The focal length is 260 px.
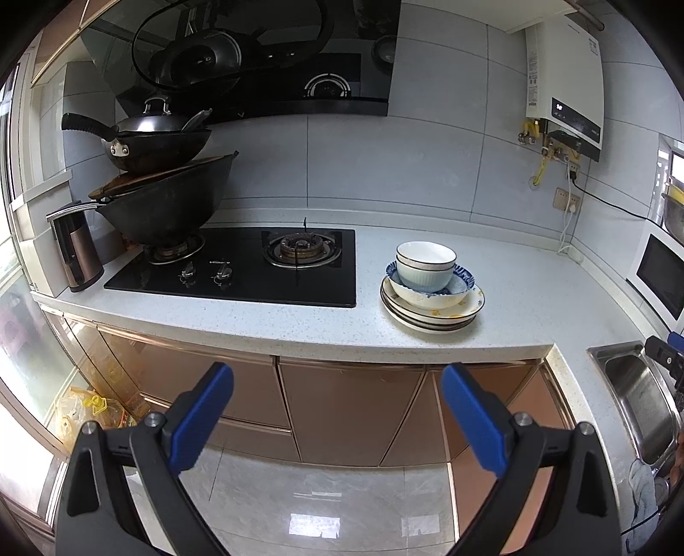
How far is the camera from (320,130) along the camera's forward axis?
73.7cm

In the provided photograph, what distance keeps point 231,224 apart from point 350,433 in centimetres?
81.1

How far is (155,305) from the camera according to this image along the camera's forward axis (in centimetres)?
49.0

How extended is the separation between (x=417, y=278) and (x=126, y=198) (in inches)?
25.18

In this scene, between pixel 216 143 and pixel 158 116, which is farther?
pixel 216 143

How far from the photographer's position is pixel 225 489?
2.522 feet

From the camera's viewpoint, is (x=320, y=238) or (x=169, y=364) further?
(x=320, y=238)

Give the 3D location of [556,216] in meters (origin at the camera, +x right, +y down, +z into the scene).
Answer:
(0.940, -0.307, 0.813)

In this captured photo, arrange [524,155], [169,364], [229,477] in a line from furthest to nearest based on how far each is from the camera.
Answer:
1. [229,477]
2. [524,155]
3. [169,364]

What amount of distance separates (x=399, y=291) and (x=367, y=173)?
536 mm

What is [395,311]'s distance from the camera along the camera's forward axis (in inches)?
17.79

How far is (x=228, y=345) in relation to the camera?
0.459 metres

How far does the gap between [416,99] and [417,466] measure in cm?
139.5

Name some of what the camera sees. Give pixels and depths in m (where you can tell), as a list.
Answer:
- blue-patterned bowl (463, 276): 0.481 m
- black gas hob (240, 269): 0.622 m
- white speckled counter (299, 329): 0.459 m
- kettle (77, 247)

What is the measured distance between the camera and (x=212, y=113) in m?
0.637

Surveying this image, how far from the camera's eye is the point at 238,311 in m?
0.494

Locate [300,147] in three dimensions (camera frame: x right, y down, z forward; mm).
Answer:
(-127, -461, 772)

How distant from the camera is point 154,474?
0.138 feet
